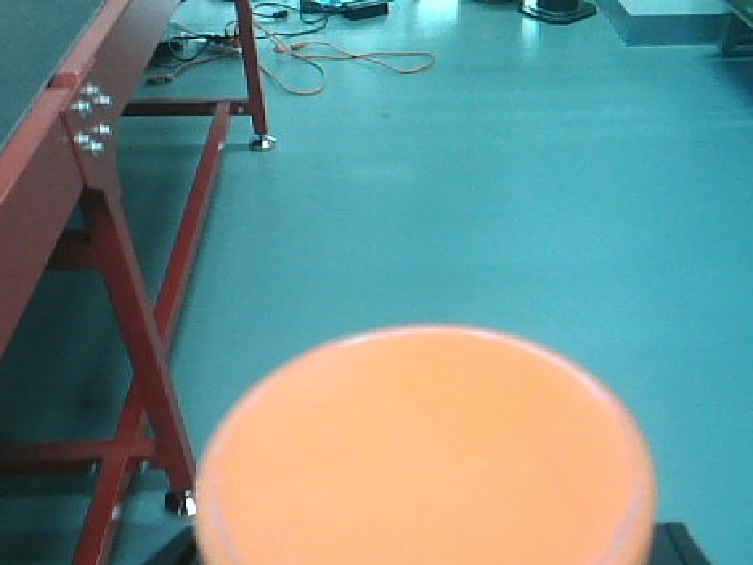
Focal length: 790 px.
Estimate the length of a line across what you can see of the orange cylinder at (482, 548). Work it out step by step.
Real size ≈ 4.7 cm
Opposite edges: (199, 548), (649, 548)
Size in pixels = 649 - 199 = 450 px
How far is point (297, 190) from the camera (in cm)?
219.5
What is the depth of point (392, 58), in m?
2.850
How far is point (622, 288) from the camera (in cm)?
188.6
